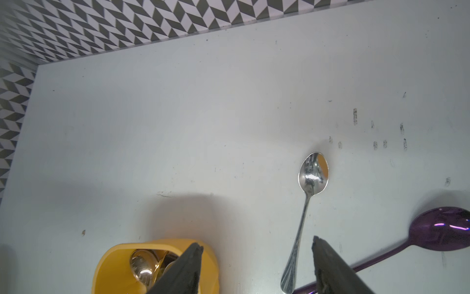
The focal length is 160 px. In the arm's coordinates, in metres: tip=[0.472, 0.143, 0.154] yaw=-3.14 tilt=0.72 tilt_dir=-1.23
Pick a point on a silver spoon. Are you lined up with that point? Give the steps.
Silver spoon: pixel (313, 176)
Going straight down, the gripper lands at: (275, 213)
Gap right in the image ≈ 0.052 m
Gap up in the image ≈ 0.047 m
Image right, in the arm's axes = (cos(yaw), sin(yaw)) = (cos(-3.14), sin(-3.14)) = (-1.000, -0.002)
Image up, in the arm's axes = (-sin(yaw), cos(yaw)) = (0.002, -1.000)
Move = gap right * image right + gap up * image up = 0.052 * (-1.000, -0.002) + 0.047 * (0.002, -1.000) = (-0.052, -0.047) m
Goal = tip + move = (0.472, 0.143) + (-0.052, -0.047) = (0.420, 0.096) m
Length of the move = sqrt((-0.052)^2 + (-0.047)^2) = 0.070 m
Lined up (within 0.02 m)? 0.070 >= 0.02, so no
